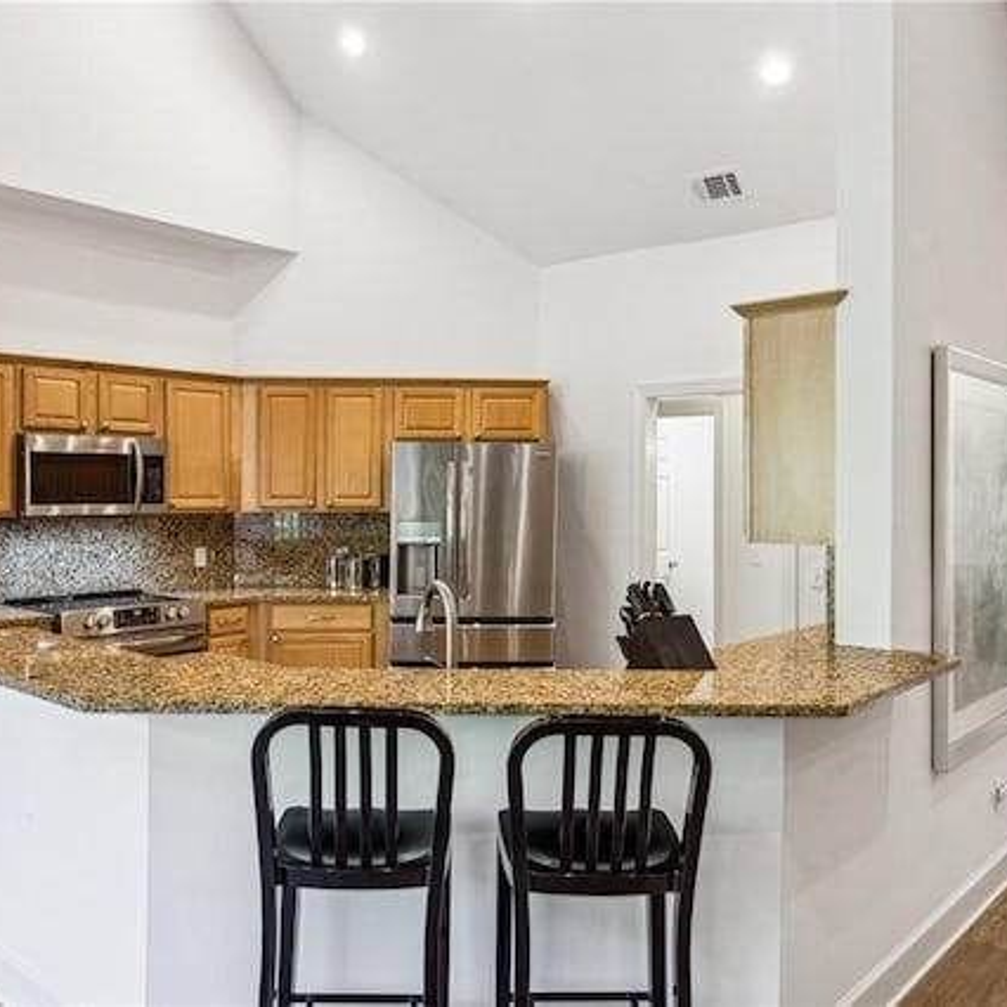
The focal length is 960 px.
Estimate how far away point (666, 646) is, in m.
2.758
